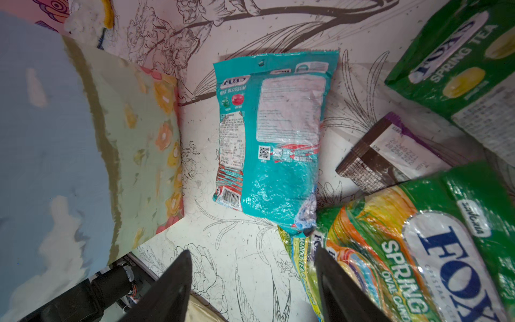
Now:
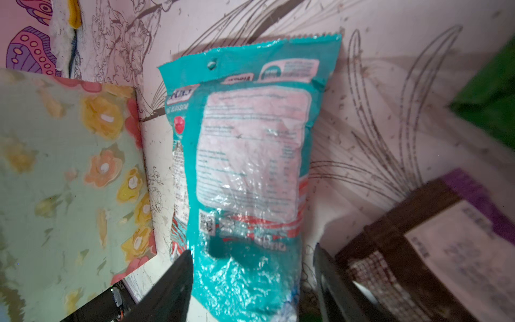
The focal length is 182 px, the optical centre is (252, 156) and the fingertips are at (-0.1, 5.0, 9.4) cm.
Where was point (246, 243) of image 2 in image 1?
[289, 161]
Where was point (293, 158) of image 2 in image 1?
[317, 110]
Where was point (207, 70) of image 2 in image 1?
[257, 66]
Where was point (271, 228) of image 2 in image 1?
[305, 149]
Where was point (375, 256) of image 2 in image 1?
[357, 160]
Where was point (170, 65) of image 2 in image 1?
[224, 63]
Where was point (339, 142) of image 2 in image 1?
[337, 106]
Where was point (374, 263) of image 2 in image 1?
[356, 163]
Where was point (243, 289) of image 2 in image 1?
[288, 187]
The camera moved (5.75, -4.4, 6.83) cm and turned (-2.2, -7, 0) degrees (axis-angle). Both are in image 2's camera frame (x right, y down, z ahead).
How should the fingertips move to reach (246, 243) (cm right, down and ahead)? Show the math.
Same point in image 1: (289, 161)
Lens distortion: small
Corrected for the turn = (289, 161) rotated by (2.2, 7, 0) degrees = (313, 154)
Shift in y = 154 - 243 = -89 px
Pixels from centre = 154 - 156 = -2 px
Depth = (focal length * move down - pixels from centre * move ahead) / shift = (182 * (-4.4) - (-2) * 6.83) / (-89) = (-800.8 - (-13.66)) / (-89) = -787.14 / (-89) = 8.8 cm
Right of the camera ≈ -0.3 cm
Down from the camera ≈ 3.9 cm
Offset = (right, down, depth) - fingertips = (-0.3, 3.9, 8.8) - (-0.1, 5.0, 9.4) = (-0.2, -1.1, -0.6) cm
Between the fingers? maybe
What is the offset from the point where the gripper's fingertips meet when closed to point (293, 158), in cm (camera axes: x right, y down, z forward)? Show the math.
Same point in image 1: (317, 110)
Lens distortion: small
Corrected for the turn = (317, 110) rotated by (2.2, 7, 0) degrees = (344, 100)
Shift in y = 100 - 158 = -58 px
Pixels from centre = 100 - 156 = -56 px
Depth = (focal length * move down - pixels from centre * move ahead) / shift = (182 * (-4.4) - (-56) * 6.83) / (-58) = (-800.8 - (-382.48)) / (-58) = -418.32 / (-58) = 7.2 cm
Right of the camera = (x - centre x) * depth / focal length = (293 - 252) * 7.2 / 182 = 1.6 cm
Down from the camera = (y - centre y) * depth / focal length = (158 - 156) * 7.2 / 182 = 0.1 cm
Offset = (right, down, depth) - fingertips = (1.6, 0.1, 7.2) - (-0.1, 5.0, 9.4) = (1.7, -4.9, -2.2) cm
Between the fingers? no
